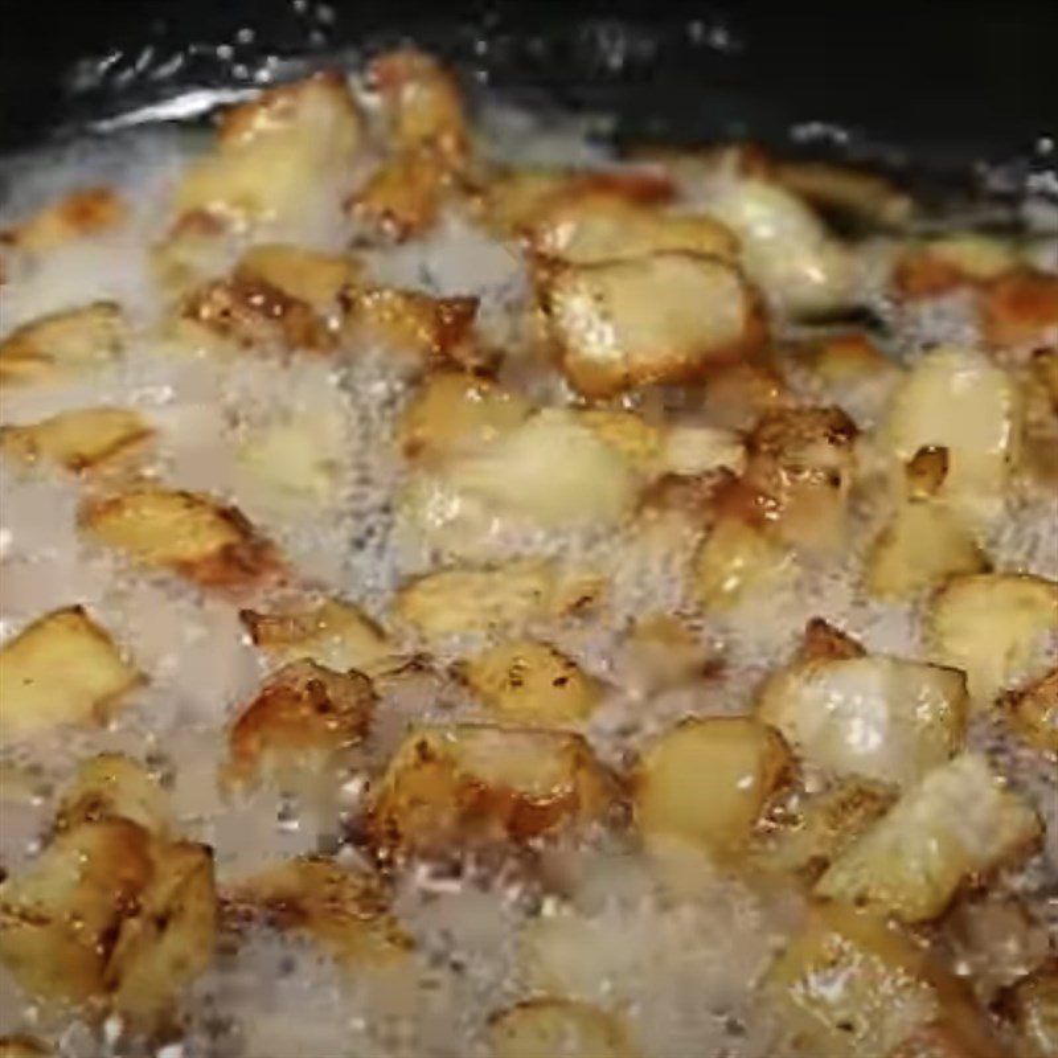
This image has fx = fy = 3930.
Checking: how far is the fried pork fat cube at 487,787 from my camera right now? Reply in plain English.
From where the picture was taken, the fried pork fat cube at 487,787 is about 34.7 cm away.
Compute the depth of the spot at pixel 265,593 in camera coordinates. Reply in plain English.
The spot at pixel 265,593 lies at roughly 37.9 cm from the camera.
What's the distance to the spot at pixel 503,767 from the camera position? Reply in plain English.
By my estimate, the spot at pixel 503,767 is 34.8 cm from the camera.
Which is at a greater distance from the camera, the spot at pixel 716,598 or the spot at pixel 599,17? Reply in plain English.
Comparing how far the spot at pixel 716,598 and the spot at pixel 599,17 are from the camera, the farther is the spot at pixel 599,17.
